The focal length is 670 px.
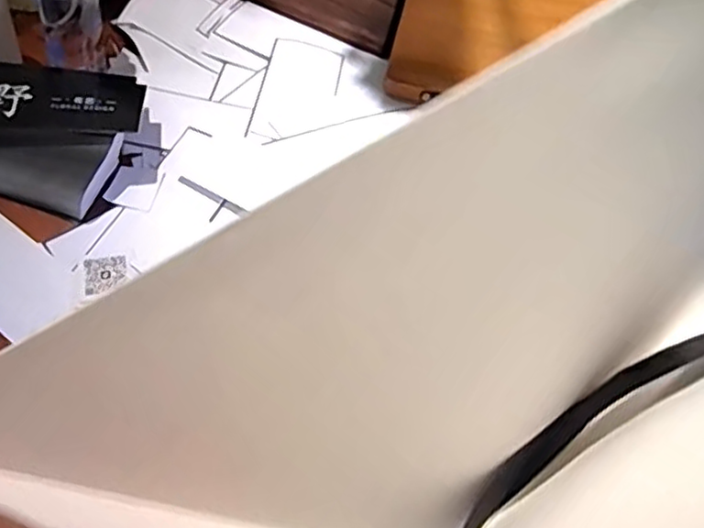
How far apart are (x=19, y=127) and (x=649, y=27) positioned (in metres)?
0.47

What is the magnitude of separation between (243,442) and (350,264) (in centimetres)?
6.7

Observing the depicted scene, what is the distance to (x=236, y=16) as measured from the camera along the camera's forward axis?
701 mm

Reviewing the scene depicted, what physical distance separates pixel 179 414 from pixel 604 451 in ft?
0.44

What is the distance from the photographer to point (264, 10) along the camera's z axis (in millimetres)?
722

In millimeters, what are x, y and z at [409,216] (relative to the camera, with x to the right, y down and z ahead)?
(14, -14, 200)

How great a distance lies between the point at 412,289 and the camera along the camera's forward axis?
0.21 m

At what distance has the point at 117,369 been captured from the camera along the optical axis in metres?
0.19

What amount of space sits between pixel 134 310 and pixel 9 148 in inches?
15.91

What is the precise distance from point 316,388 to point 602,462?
9.3 cm

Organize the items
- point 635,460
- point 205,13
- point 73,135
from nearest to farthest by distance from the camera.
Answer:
point 635,460, point 73,135, point 205,13

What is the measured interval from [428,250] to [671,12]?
83mm

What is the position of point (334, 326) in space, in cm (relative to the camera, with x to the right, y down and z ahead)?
(-0.7, 1.9, 20.8)

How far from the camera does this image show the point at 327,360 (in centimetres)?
21.2

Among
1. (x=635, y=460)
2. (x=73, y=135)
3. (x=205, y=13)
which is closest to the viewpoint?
(x=635, y=460)

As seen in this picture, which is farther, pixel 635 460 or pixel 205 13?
pixel 205 13

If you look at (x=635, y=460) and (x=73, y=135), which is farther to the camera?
(x=73, y=135)

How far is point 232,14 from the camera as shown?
699 mm

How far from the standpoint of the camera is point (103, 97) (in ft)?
1.74

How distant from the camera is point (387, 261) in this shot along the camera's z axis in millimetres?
205

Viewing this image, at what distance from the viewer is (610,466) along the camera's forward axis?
23.6cm

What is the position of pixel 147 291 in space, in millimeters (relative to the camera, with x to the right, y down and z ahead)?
(-57, 8, 180)
